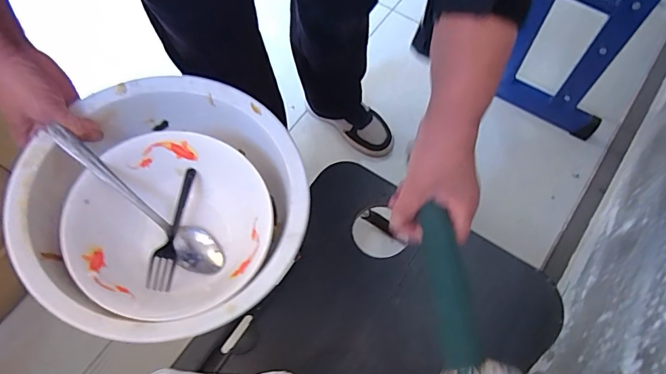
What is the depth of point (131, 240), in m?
0.34
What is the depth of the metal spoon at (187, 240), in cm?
36.4
